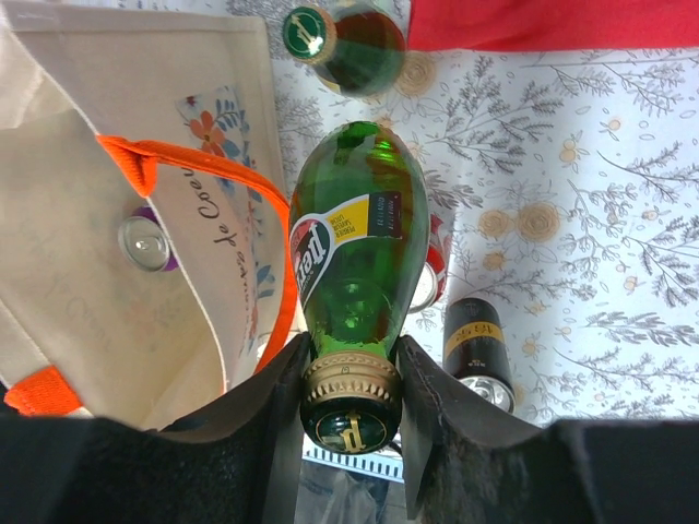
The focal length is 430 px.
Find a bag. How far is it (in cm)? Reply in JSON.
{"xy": [110, 338], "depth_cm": 37.7}
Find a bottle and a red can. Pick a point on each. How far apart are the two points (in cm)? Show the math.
Bottle: pixel (360, 218), depth ~ 15.6 cm
Red can: pixel (433, 278), depth ~ 33.8 cm
Gap in the image plane ~ 6.6 cm
Depth gap = 33.8 - 15.6 = 18.2 cm
Straight-line distance = sqrt(gap in the image plane**2 + depth gap**2) = sqrt(6.6**2 + 18.2**2) = 19.4 cm
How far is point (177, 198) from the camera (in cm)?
26.8
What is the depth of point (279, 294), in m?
0.51
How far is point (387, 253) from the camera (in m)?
0.15
